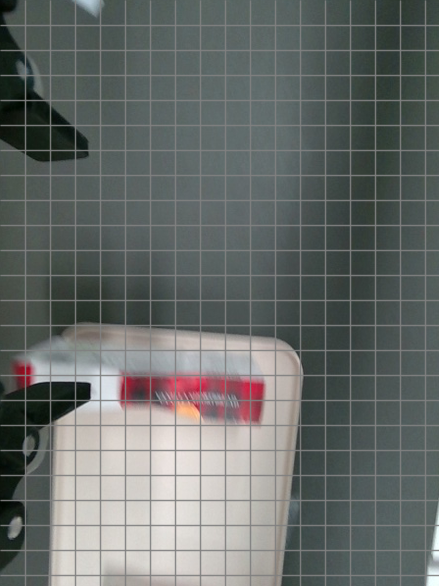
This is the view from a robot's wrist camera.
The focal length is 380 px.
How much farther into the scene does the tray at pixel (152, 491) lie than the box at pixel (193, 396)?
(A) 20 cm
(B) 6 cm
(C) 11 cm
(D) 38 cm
C
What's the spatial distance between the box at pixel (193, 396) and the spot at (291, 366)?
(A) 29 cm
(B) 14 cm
B
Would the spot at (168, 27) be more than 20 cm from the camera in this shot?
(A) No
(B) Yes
B
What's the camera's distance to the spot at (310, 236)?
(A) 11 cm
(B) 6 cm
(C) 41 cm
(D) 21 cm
C
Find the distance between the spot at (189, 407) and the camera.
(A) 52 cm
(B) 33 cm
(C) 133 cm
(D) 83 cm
B
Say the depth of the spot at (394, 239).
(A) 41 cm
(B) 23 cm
A
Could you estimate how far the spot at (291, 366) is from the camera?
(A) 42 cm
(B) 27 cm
A
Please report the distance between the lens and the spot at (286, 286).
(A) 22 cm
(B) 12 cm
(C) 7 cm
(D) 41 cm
D
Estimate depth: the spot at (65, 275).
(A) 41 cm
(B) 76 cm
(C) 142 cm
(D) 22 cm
A
